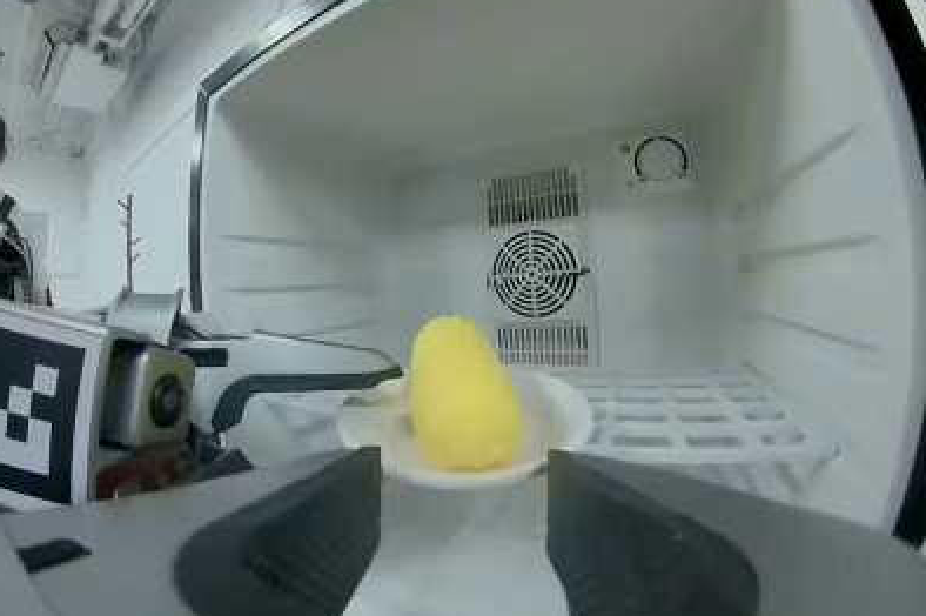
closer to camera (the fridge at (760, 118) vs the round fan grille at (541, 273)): the fridge
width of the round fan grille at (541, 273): 0.081 m
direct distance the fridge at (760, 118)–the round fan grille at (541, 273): 0.208 m
